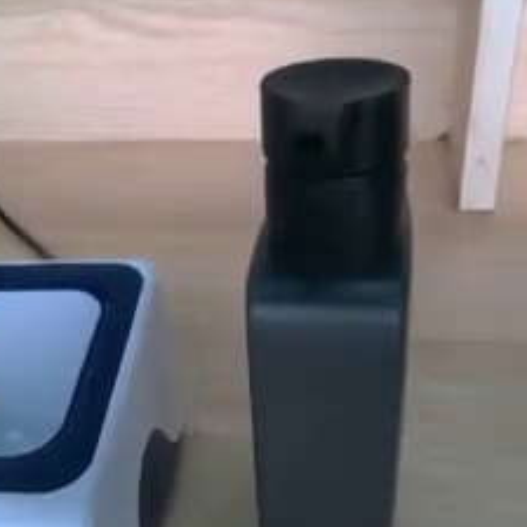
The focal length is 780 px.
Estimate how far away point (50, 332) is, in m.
0.226
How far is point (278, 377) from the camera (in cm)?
17.2
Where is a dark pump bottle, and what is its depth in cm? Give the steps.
Pixel: (328, 281)
Edge pixels: (248, 321), (405, 330)
Apparent span = √((405 − 248)² + (330 − 321)²) = 157 px
Physical span ≈ 3.3 cm
Distance from the camera = focal length × physical span / apparent span = 780 × 3.3 / 157 = 16.4 cm
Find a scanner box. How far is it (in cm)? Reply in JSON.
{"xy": [67, 469], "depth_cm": 18.3}
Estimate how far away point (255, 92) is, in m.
0.490
